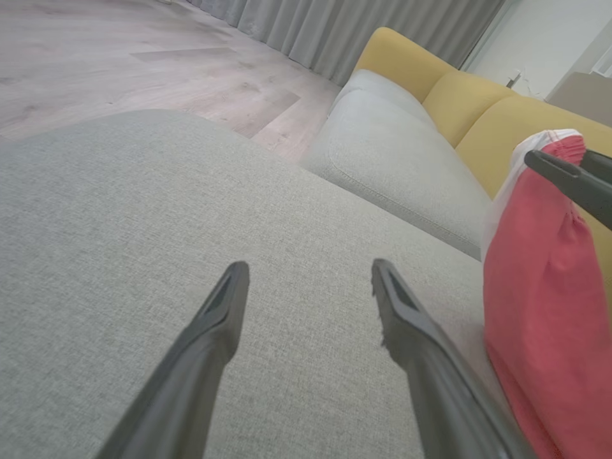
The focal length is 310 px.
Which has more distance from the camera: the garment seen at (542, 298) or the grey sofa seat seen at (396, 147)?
The grey sofa seat.
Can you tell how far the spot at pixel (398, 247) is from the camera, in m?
0.360 meters.
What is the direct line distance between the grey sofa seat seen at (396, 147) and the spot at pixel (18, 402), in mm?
804 millimeters.
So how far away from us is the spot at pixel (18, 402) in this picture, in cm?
12.5 centimeters.
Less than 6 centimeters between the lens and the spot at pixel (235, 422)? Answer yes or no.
No.
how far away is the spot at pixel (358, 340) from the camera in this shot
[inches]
8.8 inches.
